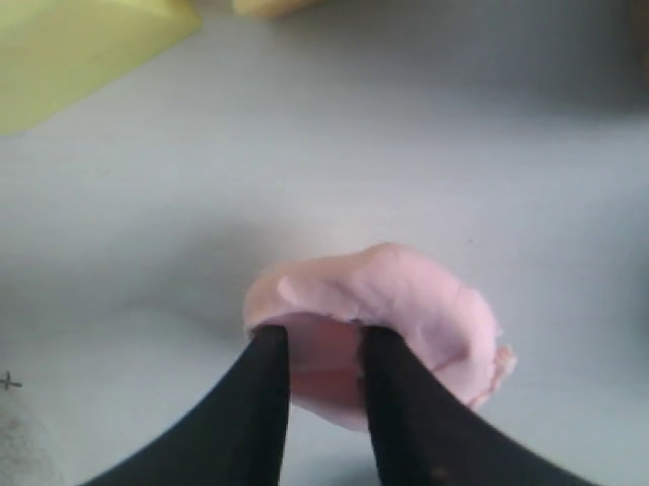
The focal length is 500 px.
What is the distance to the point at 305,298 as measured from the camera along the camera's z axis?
0.377 feet

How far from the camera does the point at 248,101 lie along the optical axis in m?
0.134

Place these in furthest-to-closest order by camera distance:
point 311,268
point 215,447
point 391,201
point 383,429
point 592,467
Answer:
point 592,467 → point 391,201 → point 311,268 → point 383,429 → point 215,447

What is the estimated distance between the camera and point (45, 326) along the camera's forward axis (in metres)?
0.162

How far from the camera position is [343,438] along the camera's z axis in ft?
0.538

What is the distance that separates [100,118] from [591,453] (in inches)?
6.97

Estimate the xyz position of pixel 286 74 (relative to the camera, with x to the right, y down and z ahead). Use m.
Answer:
(-0.010, -0.039, 0.131)

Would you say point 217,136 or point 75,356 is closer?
point 217,136

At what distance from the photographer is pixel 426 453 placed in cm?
6.8

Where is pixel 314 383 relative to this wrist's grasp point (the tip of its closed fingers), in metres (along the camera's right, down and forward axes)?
(-0.004, 0.005, 0.001)

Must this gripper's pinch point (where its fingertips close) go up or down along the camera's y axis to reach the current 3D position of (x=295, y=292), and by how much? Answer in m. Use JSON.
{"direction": "up", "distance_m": 0.018}

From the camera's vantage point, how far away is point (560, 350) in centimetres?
14.7

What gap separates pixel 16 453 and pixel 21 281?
0.163 ft

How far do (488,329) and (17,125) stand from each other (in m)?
0.127

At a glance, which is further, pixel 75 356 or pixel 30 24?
pixel 75 356

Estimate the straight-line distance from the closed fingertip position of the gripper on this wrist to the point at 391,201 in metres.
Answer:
0.047

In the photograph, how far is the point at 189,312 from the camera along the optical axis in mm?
155

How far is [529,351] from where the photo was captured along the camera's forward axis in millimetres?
148

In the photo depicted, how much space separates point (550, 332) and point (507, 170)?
0.165 ft

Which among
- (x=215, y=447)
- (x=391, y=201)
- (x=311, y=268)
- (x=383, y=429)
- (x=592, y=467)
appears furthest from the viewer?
(x=592, y=467)

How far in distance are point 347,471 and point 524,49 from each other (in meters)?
0.139

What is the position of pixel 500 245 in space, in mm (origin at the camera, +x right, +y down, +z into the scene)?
(49, 6, 139)

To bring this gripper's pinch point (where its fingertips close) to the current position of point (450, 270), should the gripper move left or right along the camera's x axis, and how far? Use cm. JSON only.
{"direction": "right", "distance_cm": 3.5}

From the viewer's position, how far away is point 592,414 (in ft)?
0.501

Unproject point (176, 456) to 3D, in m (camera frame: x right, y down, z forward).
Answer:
(-0.019, 0.031, 0.067)

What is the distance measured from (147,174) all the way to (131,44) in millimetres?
42

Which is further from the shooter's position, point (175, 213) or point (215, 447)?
point (175, 213)
